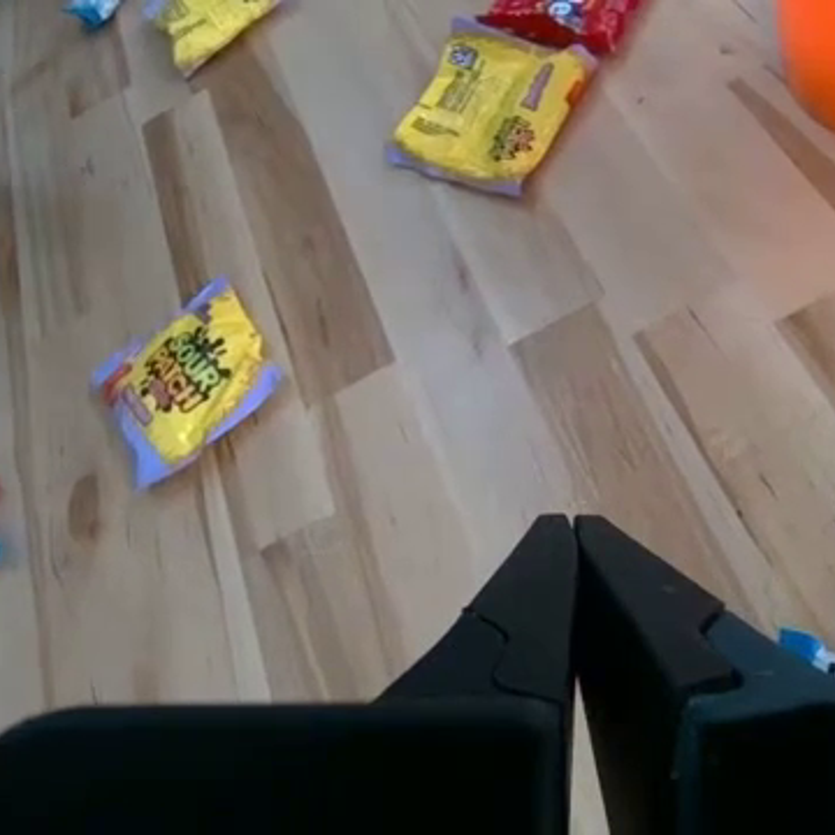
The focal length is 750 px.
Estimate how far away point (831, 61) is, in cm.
26.8
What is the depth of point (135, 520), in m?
0.32
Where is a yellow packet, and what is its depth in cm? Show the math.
Pixel: (189, 381)
Edge pixels: (122, 433), (257, 328)
Size in pixels = sqrt((257 - 122)^2 + (433 - 328)^2) = 171 px
True size ≈ 7.4 cm
Depth = focal length * true size / size in pixels = 750 * 7.4 / 171 = 32.5 cm
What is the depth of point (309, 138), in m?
0.38
